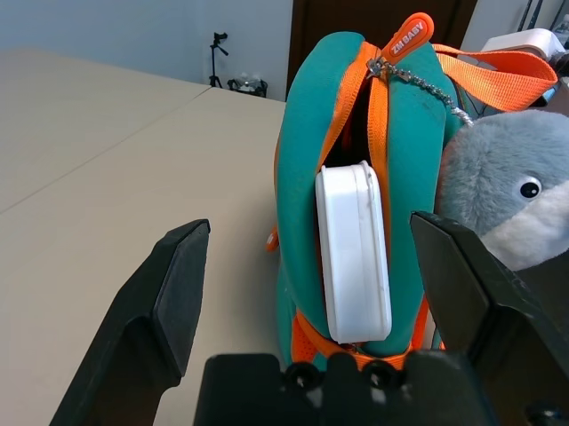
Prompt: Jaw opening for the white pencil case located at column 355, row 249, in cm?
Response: Roughly 3 cm.

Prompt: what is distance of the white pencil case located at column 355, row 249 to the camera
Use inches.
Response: Somewhere near 6 in.

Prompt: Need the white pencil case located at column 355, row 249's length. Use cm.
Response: 8 cm or so.

